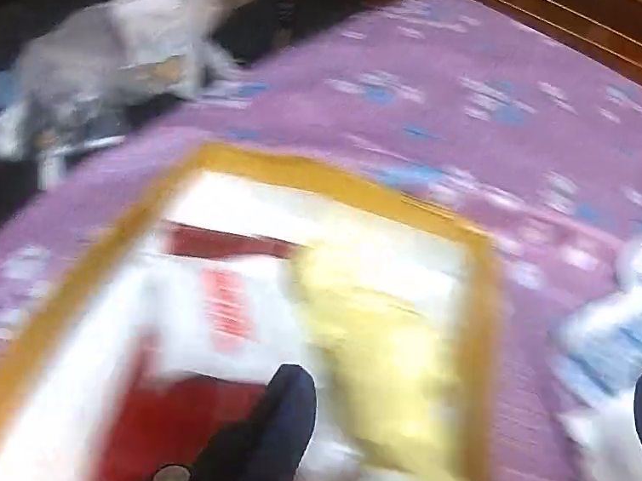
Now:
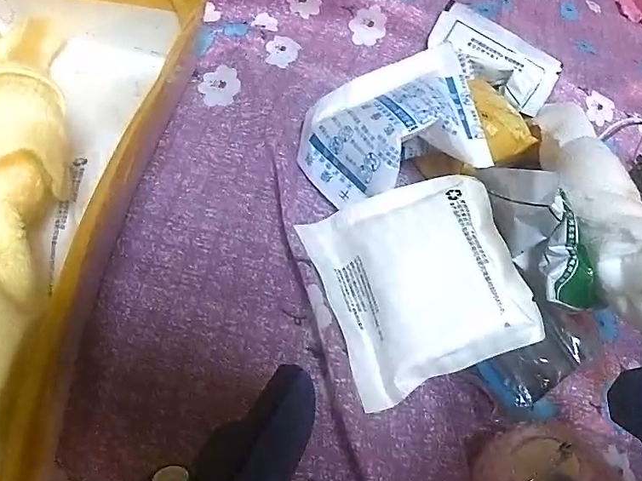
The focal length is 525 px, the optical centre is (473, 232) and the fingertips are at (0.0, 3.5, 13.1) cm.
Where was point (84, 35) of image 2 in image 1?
[389, 248]
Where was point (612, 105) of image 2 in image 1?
out of view
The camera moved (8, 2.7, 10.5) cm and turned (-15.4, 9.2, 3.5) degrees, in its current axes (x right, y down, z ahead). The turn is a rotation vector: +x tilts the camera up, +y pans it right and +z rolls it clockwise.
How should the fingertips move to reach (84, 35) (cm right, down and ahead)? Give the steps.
In image 1: (389, 248)
Lens distortion: too large to triangulate
Depth by eye ~ 18.9 cm
Right of the camera ~ -18.9 cm
Down from the camera ~ -9.6 cm
Offset = (right, down, depth) - fingertips = (-18.9, -9.6, 18.9) - (0.0, 3.5, 13.1) = (-18.9, -13.1, 5.8) cm
Between the fingers? no
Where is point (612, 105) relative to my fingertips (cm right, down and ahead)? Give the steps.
In image 1: out of view, so can't triangulate
Depth by eye ~ 35.0 cm
Right of the camera ~ 9.7 cm
Down from the camera ~ -8.9 cm
Offset = (right, down, depth) - fingertips = (9.7, -8.9, 35.0) - (0.0, 3.5, 13.1) = (9.7, -12.4, 21.9) cm
Between the fingers? no
